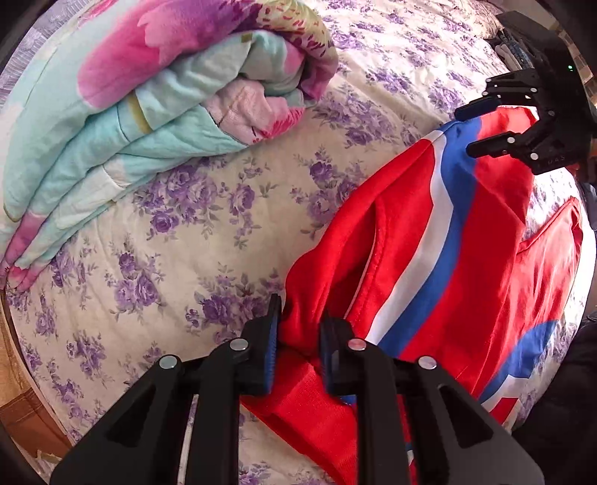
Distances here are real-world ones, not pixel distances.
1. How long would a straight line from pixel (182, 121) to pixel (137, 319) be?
The distance from pixel (182, 121) to pixel (137, 319) is 138 mm.
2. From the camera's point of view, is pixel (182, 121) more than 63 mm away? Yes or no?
yes
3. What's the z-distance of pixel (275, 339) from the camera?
The z-distance from the camera to pixel (275, 339) is 91 mm.
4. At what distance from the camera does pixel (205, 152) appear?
Pixel (205, 152) is at a depth of 138 mm.
